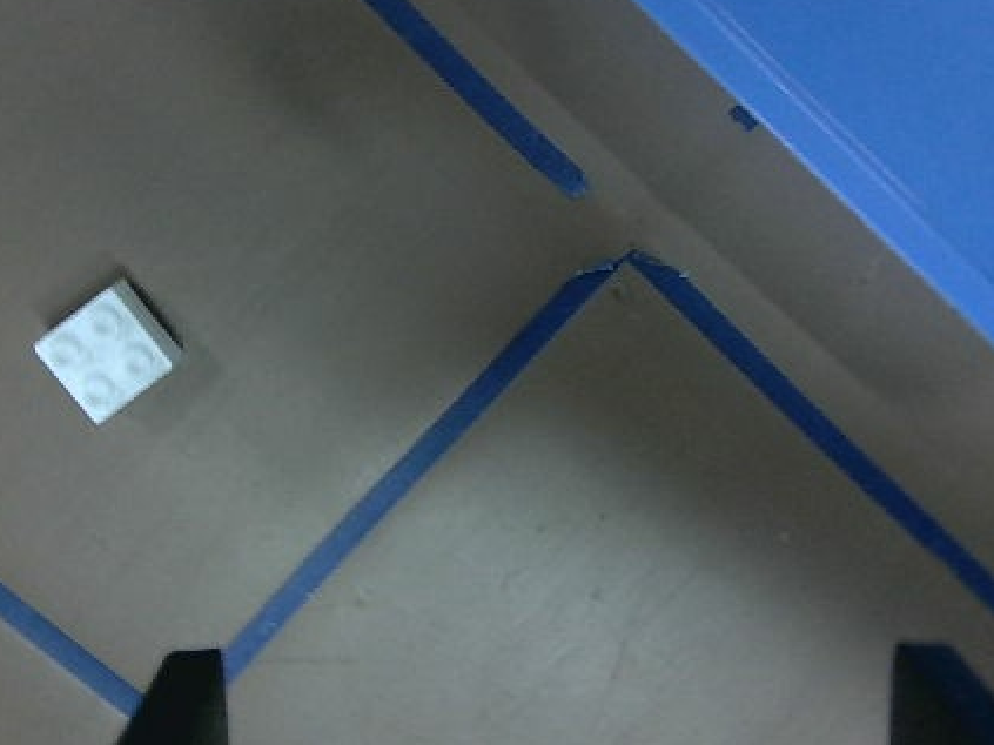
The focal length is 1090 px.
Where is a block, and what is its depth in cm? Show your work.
Pixel: (109, 348)
Edges: (65, 386), (154, 316)
Size in pixels = √((154 − 65)² + (386 − 316)²) = 113 px
Real size ≈ 3.7 cm
Distance from the camera = focal length × real size ÷ size in pixels = 1090 × 3.7 ÷ 113 = 35.7 cm
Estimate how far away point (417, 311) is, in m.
0.372
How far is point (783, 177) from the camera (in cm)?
37.6
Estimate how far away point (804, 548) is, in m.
0.397
